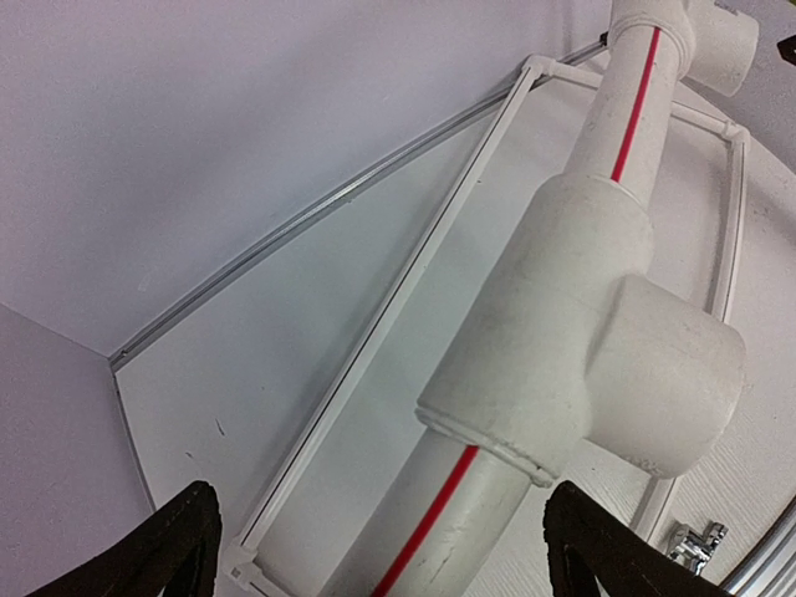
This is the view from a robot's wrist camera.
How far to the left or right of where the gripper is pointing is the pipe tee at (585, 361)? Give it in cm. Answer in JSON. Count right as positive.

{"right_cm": 3.6}

